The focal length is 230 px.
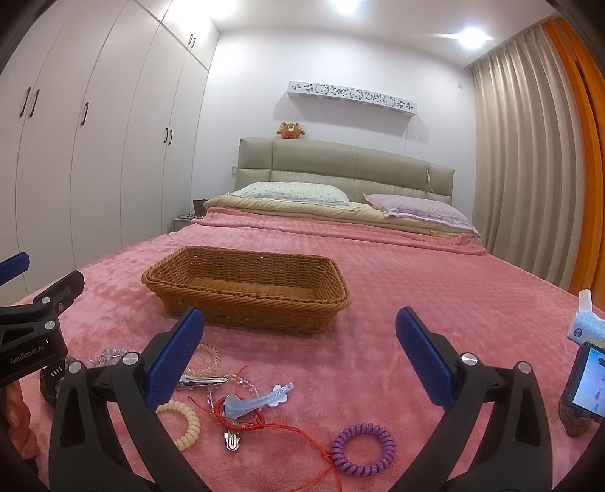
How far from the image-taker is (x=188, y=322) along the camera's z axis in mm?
93

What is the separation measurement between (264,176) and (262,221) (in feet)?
2.577

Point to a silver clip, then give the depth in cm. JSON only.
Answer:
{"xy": [200, 382], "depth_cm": 18.0}

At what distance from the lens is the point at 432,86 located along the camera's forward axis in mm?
1715

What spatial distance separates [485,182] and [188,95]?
2936 mm

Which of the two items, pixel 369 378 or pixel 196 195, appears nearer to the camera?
pixel 369 378

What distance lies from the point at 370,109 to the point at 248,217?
157.2cm

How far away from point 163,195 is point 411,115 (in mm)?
2310

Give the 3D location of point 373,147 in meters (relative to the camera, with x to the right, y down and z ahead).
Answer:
(0.643, -0.884, 1.900)

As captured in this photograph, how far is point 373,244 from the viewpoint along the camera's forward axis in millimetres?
958

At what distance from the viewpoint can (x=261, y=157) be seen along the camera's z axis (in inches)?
69.66

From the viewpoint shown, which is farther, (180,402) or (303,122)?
(303,122)

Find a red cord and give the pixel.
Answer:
(287, 429)

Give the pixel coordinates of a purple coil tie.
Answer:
(363, 448)

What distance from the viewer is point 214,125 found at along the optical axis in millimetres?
1897

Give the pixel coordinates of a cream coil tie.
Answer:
[183,424]

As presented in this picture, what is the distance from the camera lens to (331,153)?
1.745 meters

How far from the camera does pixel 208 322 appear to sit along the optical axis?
295 millimetres

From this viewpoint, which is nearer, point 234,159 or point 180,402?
point 180,402

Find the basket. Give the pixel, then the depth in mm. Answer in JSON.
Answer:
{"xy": [245, 314], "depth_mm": 281}

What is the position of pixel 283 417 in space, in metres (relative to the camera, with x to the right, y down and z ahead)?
(-0.016, 0.150, 0.164)

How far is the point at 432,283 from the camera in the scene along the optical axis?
54.0 cm

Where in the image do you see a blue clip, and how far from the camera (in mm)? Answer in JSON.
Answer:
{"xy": [261, 399], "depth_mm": 173}
